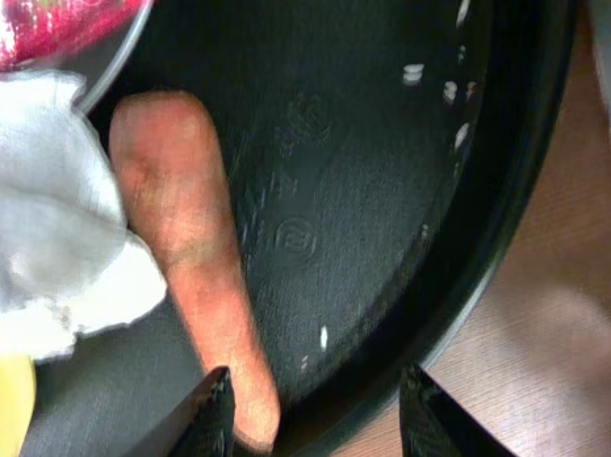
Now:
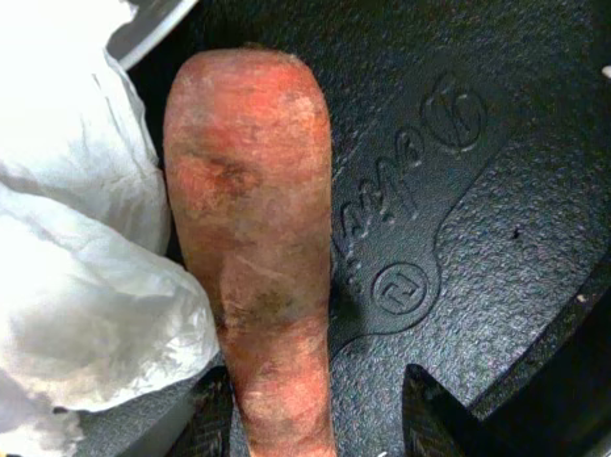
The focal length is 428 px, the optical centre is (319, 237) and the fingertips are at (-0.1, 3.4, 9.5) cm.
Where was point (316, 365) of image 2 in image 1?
[232, 288]
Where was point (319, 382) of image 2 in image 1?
[239, 298]
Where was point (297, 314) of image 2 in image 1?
[211, 252]
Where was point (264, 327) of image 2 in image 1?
[191, 262]
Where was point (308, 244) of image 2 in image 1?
[209, 206]
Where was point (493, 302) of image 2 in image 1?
[363, 237]
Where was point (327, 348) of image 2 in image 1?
[244, 277]
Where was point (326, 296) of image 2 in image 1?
[231, 240]
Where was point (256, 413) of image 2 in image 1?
[197, 323]
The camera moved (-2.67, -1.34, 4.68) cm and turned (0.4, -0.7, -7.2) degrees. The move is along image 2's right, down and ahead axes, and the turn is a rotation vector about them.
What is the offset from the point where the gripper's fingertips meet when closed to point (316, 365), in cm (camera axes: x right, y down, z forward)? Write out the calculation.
In image 1: (232, 288)
Lens distortion: small
Corrected for the turn = (232, 288) rotated by (-0.4, 0.7, 7.2) degrees = (231, 280)
Disparity in x = 231 − 316 = -85 px
Pixels from centre = 231 − 319 = -88 px
Depth = (focal length × move right − pixels from centre × move ahead) ÷ disparity = (428 × (-2.67) − (-88) × 4.68) ÷ (-85) = (-1142.76 − (-411.84)) ÷ (-85) = -730.92 ÷ (-85) = 8.6 cm
Right of the camera = (x − centre x) × depth ÷ focal length = (316 − 319) × 8.6 ÷ 428 = -0.1 cm
Down from the camera = (y − centre y) × depth ÷ focal length = (365 − 237) × 8.6 ÷ 428 = 2.6 cm
Offset = (right, down, depth) − fingertips = (-0.1, 2.6, 8.6) − (-0.1, 3.4, 9.5) = (0.0, -0.8, -0.9) cm
Would closing now pinch that exact spot? maybe
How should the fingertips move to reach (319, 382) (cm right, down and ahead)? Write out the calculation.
In image 1: (239, 298)
Lens distortion: small
Corrected for the turn = (239, 298) rotated by (-0.4, 0.7, 7.2) degrees = (237, 291)
Disparity in y = 291 − 382 = -91 px
Pixels from centre = 291 − 237 = 54 px
Depth = (focal length × move down − pixels from centre × move ahead) ÷ disparity = (428 × (-1.34) − 54 × 4.68) ÷ (-91) = (-573.52 − 252.72) ÷ (-91) = -826.24 ÷ (-91) = 9.1 cm
Right of the camera = (x − centre x) × depth ÷ focal length = (319 − 319) × 9.1 ÷ 428 = 0.0 cm
Down from the camera = (y − centre y) × depth ÷ focal length = (382 − 237) × 9.1 ÷ 428 = 3.1 cm
Offset = (right, down, depth) − fingertips = (0.0, 3.1, 9.1) − (-0.1, 3.4, 9.5) = (0.1, -0.3, -0.4) cm
Would closing now pinch that exact spot? yes
